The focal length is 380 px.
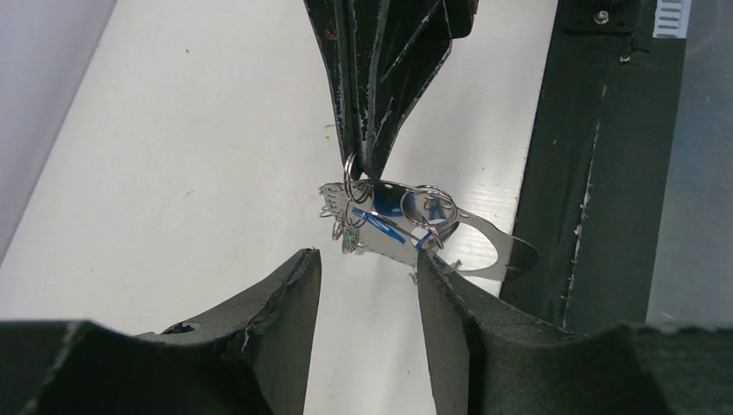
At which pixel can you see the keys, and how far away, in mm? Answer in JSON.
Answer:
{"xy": [406, 226], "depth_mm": 172}

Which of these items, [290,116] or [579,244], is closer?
[579,244]

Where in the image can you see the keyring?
(348, 177)

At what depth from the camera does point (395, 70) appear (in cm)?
15.7

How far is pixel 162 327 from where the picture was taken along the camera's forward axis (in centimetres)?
46.9

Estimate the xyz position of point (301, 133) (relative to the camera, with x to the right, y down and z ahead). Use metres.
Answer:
(-0.089, -0.097, 0.477)

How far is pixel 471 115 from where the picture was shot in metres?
0.426

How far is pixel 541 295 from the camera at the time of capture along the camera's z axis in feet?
1.197

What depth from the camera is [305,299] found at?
117 mm

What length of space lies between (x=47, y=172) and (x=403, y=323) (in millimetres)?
605

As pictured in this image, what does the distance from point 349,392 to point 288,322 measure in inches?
13.31

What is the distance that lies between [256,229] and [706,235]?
0.467 m

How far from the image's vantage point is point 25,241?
567 mm

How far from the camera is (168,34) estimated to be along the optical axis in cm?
57.8

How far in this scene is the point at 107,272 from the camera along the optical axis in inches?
20.15

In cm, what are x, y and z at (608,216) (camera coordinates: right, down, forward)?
(23.2, 0.6, 36.6)

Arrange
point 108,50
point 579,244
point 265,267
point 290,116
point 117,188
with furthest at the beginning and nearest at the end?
point 108,50 > point 117,188 > point 290,116 > point 265,267 > point 579,244

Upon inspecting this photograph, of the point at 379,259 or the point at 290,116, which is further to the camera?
the point at 290,116

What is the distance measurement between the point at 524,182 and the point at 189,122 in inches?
17.74
